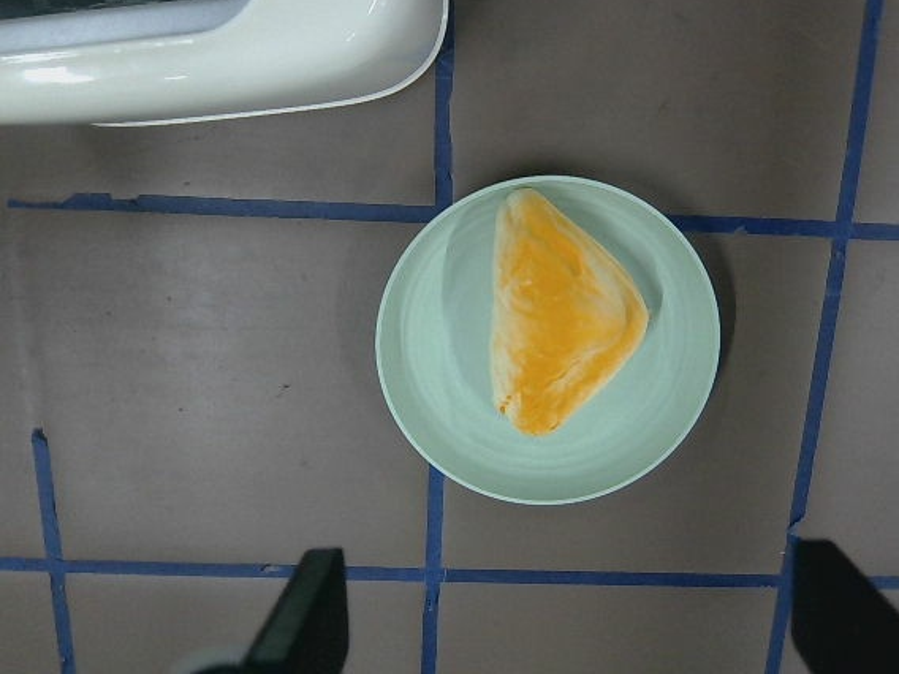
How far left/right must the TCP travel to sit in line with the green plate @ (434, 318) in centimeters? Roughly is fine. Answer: left 6 cm
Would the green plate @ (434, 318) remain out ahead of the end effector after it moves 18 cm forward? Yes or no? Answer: yes
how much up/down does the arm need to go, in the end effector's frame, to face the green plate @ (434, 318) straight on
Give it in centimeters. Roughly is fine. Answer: up 2 cm
